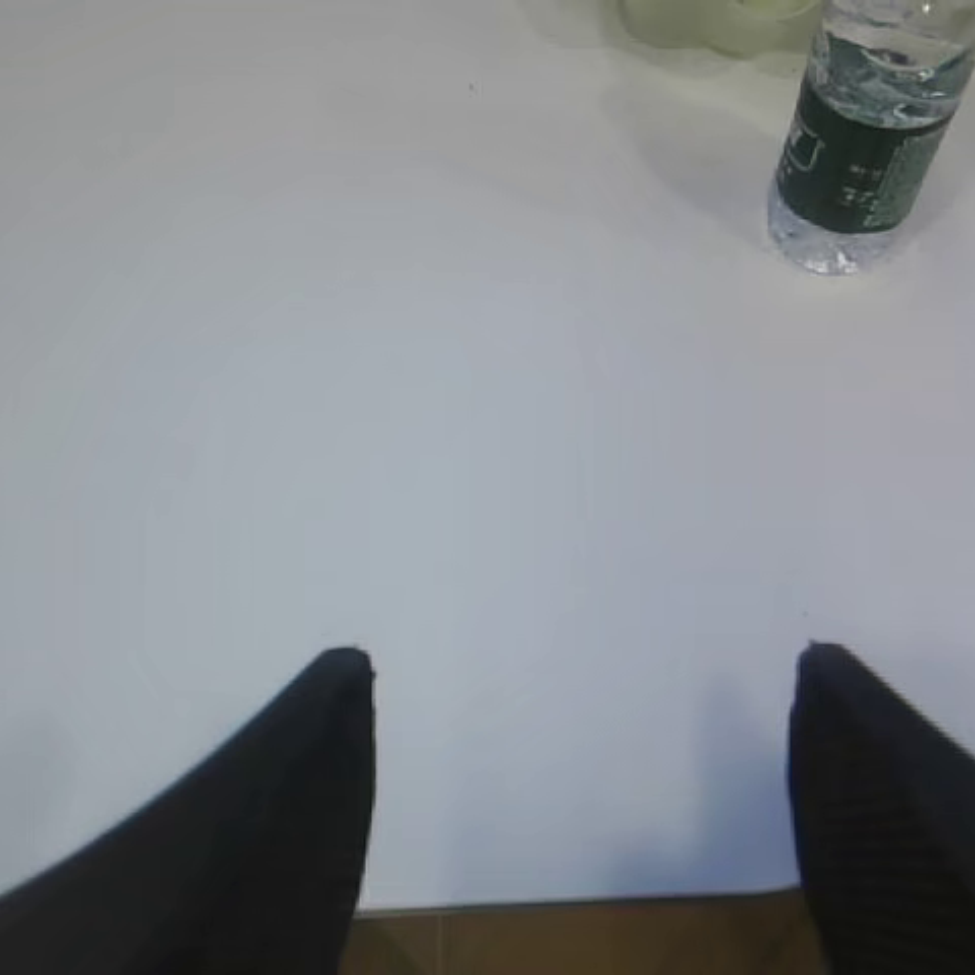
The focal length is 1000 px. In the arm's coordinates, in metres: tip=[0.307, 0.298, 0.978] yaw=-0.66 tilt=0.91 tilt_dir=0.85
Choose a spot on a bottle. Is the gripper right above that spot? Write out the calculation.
Bottle: at (892, 61)
Going straight down, the gripper lands at: (520, 921)
Gap right in the picture ~ 0.116 m
Gap up in the picture ~ 0.260 m
Picture right, in the arm's axes = (cos(yaw), sin(yaw)) = (cos(-0.66), sin(-0.66)) = (0.790, -0.613)
Picture up, in the arm's axes = (-sin(yaw), cos(yaw)) = (0.613, 0.790)
Move = gap right * picture right + gap up * picture up = 0.116 * (0.790, -0.613) + 0.260 * (0.613, 0.790) = (0.251, 0.134) m
Target = tip + move = (0.307, 0.298) + (0.251, 0.134) = (0.558, 0.432) m
Length of the move = sqrt(0.251**2 + 0.134**2) = 0.285 m
Lined up (within 0.02 m)? 0.285 >= 0.02, so no
